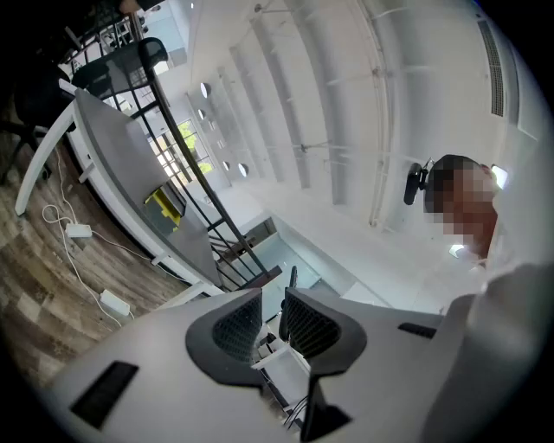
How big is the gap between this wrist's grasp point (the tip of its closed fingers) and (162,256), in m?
1.582

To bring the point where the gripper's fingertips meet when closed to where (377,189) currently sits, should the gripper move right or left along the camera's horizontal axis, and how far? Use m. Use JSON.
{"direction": "right", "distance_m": 1.786}

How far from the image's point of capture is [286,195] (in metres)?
4.363

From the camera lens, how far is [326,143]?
2455mm

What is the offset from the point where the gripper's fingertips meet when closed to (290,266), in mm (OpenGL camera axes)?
(466, -1448, -4282)

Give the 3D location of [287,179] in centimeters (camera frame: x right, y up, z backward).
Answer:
(39.7, 155.1, -453.9)

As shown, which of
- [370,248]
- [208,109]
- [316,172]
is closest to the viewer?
[370,248]

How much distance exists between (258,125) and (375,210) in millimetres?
4382

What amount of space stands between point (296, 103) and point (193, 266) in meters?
3.758

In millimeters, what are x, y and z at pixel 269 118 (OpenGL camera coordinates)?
(-217, 3203, -3411)

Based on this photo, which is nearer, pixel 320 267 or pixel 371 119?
pixel 371 119

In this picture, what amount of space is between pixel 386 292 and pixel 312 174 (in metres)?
3.218

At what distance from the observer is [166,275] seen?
117.3 centimetres

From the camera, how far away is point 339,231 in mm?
2794

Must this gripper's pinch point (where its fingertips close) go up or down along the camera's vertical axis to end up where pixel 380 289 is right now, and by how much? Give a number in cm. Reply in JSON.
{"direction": "down", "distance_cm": 104.3}

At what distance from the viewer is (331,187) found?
3.007m

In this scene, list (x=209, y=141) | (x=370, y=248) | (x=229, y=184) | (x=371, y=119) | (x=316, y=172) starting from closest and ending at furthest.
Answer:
(x=371, y=119)
(x=370, y=248)
(x=316, y=172)
(x=209, y=141)
(x=229, y=184)

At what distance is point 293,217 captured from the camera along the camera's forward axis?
3.586 m

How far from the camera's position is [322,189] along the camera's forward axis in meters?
3.497

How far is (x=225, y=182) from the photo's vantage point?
22.045 feet

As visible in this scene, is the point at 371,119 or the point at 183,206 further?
the point at 371,119

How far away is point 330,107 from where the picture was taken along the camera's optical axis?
1914mm

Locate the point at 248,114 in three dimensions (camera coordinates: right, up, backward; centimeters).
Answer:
(-101.9, 385.3, -382.4)

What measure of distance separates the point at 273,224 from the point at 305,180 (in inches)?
79.38

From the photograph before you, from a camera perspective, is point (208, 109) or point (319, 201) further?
point (208, 109)

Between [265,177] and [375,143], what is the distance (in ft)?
14.621

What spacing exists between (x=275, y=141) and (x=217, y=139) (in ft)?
11.465
